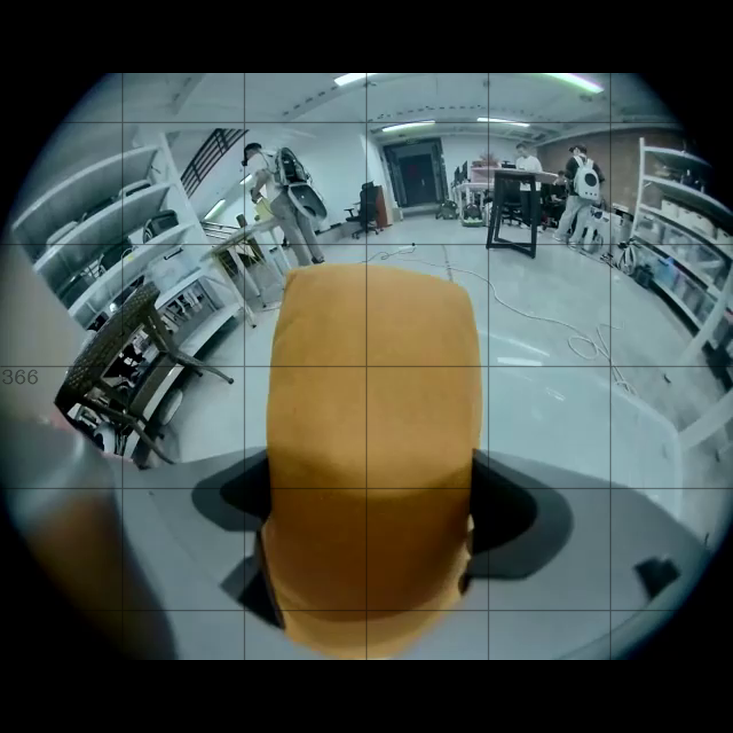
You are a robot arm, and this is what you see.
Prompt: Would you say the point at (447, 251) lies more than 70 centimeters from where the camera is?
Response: Yes.

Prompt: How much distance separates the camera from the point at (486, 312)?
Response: Estimated at 72.5 centimeters.

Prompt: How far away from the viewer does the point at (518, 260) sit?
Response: Roughly 106.3 centimeters from the viewpoint.

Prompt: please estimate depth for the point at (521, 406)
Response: About 42.0 centimeters from the camera.

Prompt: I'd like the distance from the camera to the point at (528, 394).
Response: Close to 43.3 centimeters.

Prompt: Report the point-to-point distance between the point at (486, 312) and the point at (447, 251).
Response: Roughly 111.8 centimeters.

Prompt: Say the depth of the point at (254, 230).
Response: Approximately 126.6 centimeters.

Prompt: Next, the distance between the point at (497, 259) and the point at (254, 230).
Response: 227.9 centimeters or so.

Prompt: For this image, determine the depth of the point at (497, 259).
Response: That's 112.1 centimeters.

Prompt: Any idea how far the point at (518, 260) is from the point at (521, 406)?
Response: It's about 144.9 centimeters.

